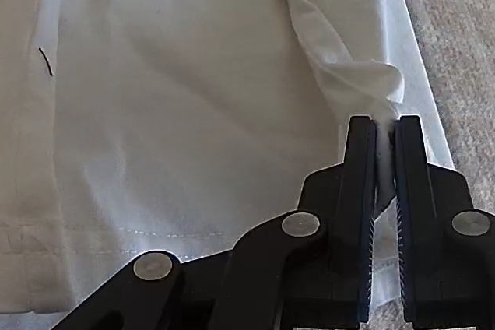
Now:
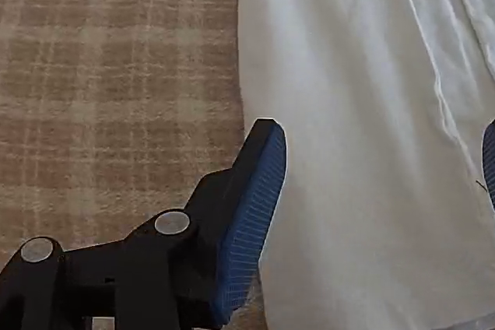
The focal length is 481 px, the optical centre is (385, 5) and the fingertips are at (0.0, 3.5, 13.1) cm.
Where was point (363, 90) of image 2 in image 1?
out of view
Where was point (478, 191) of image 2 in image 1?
[35, 68]
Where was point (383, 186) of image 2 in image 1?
out of view
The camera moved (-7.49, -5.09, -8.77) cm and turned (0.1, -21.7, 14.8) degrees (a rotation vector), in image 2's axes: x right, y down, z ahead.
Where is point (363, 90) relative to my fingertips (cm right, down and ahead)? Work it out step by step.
In image 1: out of view, so can't triangulate
Depth ≈ 21.9 cm
Right of the camera = (x - centre x) · depth / focal length = (363 - 385) · 21.9 / 481 = -1.0 cm
Down from the camera = (y - centre y) · depth / focal length = (90 - 5) · 21.9 / 481 = 3.9 cm
Offset = (right, down, depth) - fingertips = (-1.0, 3.9, 21.9) - (0.0, 3.5, 13.1) = (-1.0, 0.4, 8.8) cm
Would closing now pinch that exact spot? no
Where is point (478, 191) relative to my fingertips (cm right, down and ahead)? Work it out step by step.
In image 1: (35, 68)
Lens distortion: too large to triangulate
Depth ≈ 19.9 cm
Right of the camera ≈ 4.1 cm
Down from the camera ≈ 8.2 cm
Offset = (right, down, depth) - fingertips = (4.1, 8.2, 19.9) - (0.0, 3.5, 13.1) = (4.1, 4.7, 6.8) cm
Would closing now pinch that exact spot? no
